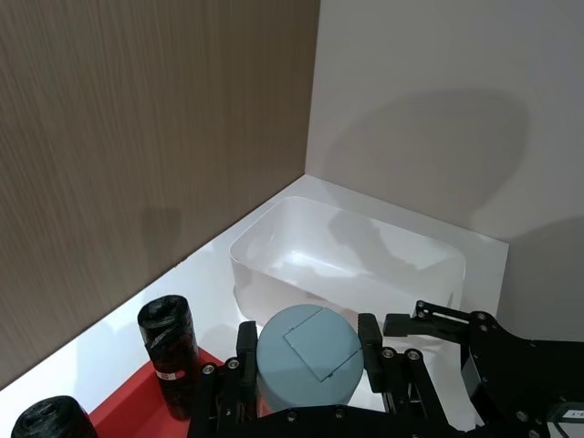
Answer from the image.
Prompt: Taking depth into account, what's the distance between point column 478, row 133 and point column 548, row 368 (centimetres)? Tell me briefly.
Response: Just about 56.2 cm.

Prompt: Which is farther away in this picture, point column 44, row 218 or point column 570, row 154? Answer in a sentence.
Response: It's point column 570, row 154.

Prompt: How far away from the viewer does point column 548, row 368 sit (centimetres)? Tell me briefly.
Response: Maybe 22.4 cm.

